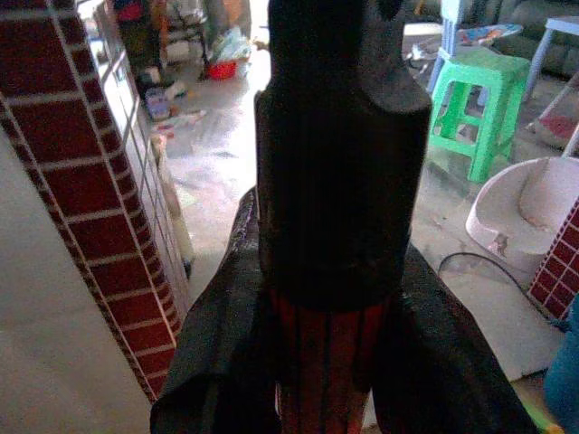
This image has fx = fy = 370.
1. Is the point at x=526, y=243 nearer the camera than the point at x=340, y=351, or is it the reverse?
The point at x=340, y=351.
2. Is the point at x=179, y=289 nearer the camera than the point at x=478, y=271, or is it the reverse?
The point at x=179, y=289.
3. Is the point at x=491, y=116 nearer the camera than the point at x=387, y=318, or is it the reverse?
The point at x=387, y=318.
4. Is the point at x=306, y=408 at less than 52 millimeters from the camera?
Nope.
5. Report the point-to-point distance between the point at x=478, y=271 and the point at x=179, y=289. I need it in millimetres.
872 millimeters.
